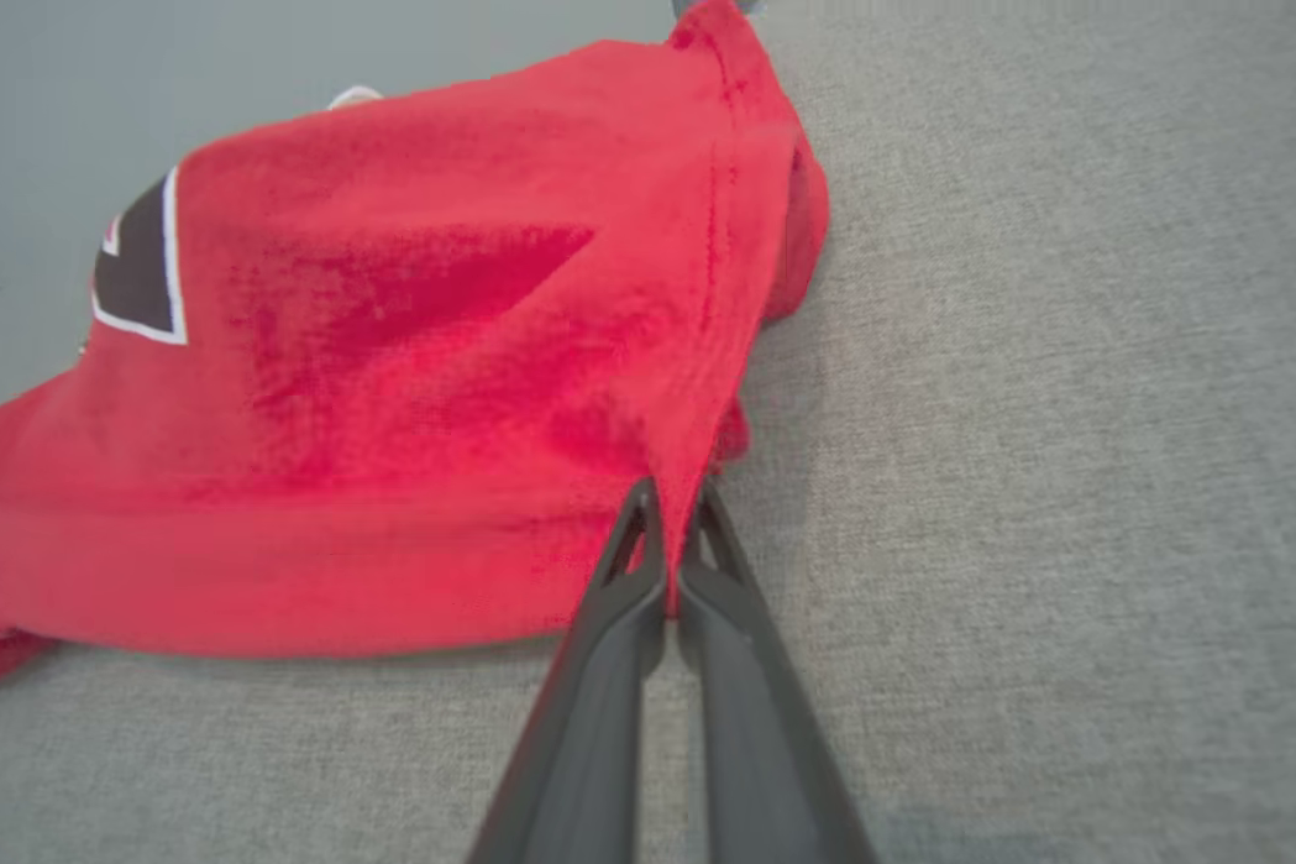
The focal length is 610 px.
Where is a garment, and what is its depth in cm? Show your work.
Pixel: (415, 409)
Endpoints: (251, 132), (395, 652)
Apparent size = √((395 − 251)² + (652 − 132)²) = 540 px
True size ≈ 12.0 cm
Distance = focal length × true size ÷ apparent size = 610 × 12.0 ÷ 540 = 13.6 cm
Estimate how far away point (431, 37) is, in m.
0.544
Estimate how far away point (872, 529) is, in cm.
12.8
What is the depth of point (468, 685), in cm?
13.8
